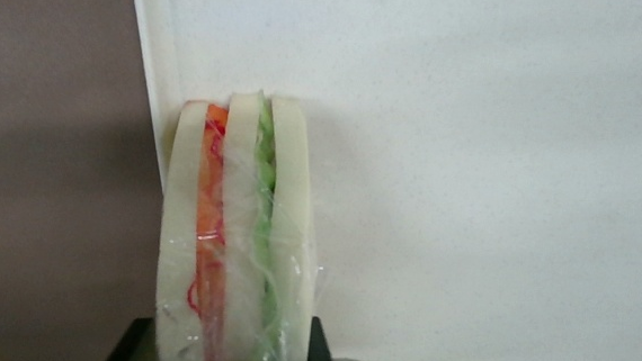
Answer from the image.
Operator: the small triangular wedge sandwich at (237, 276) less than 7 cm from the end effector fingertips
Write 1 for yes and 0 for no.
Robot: 1
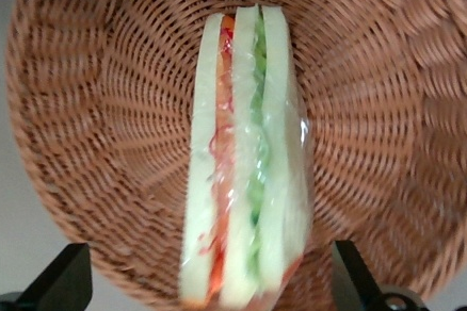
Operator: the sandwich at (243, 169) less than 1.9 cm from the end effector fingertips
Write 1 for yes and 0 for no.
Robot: 0
